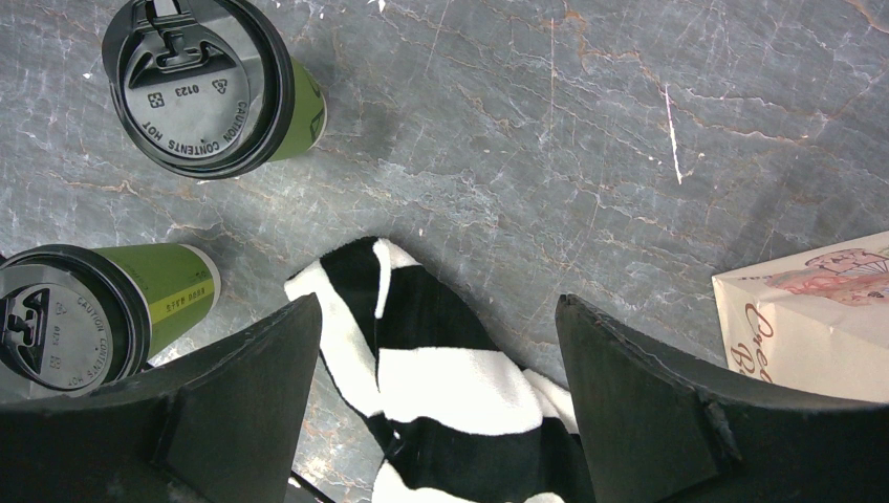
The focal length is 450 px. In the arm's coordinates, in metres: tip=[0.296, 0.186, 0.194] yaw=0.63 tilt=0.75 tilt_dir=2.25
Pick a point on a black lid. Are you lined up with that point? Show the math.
Black lid: at (195, 58)
Spot straight below the gripper: (452, 240)
Offset right in the image ≈ -0.115 m
Offset up in the image ≈ 0.096 m
Image right, in the arm's axes = (cos(yaw), sin(yaw)) = (cos(0.63), sin(0.63)) = (0.808, 0.589)
Image up, in the arm's axes = (-sin(yaw), cos(yaw)) = (-0.589, 0.808)
Move = offset right * image right + offset up * image up = -0.115 * (0.808, 0.589) + 0.096 * (-0.589, 0.808) = (-0.149, 0.010) m
New position = tip + move = (0.296, 0.186) + (-0.149, 0.010) = (0.147, 0.196) m
Length of the move = sqrt((-0.149)^2 + 0.010^2) = 0.149 m
Lined up (within 0.02 m)? 0.149 >= 0.02, so no
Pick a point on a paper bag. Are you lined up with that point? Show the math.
Paper bag: at (801, 303)
Spot straight below the gripper: (452, 240)
Offset right in the image ≈ 0.197 m
Offset up in the image ≈ -0.026 m
Image right, in the arm's axes = (cos(yaw), sin(yaw)) = (cos(0.63), sin(0.63)) = (0.808, 0.589)
Image up, in the arm's axes = (-sin(yaw), cos(yaw)) = (-0.589, 0.808)
Move = offset right * image right + offset up * image up = 0.197 * (0.808, 0.589) + (-0.026) * (-0.589, 0.808) = (0.174, 0.095) m
New position = tip + move = (0.296, 0.186) + (0.174, 0.095) = (0.470, 0.281) m
Length of the move = sqrt(0.174^2 + 0.095^2) = 0.198 m
Lined up (within 0.02 m)? 0.198 >= 0.02, so no
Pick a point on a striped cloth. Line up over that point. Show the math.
Striped cloth: at (468, 418)
Spot straight below the gripper: (452, 240)
Offset right in the image ≈ 0.013 m
Offset up in the image ≈ -0.117 m
Image right, in the arm's axes = (cos(yaw), sin(yaw)) = (cos(0.63), sin(0.63)) = (0.808, 0.589)
Image up, in the arm's axes = (-sin(yaw), cos(yaw)) = (-0.589, 0.808)
Move = offset right * image right + offset up * image up = 0.013 * (0.808, 0.589) + (-0.117) * (-0.589, 0.808) = (0.079, -0.087) m
New position = tip + move = (0.296, 0.186) + (0.079, -0.087) = (0.375, 0.099) m
Length of the move = sqrt(0.079^2 + (-0.087)^2) = 0.118 m
Lined up to begin with (within 0.02 m)? 0.118 >= 0.02, so no
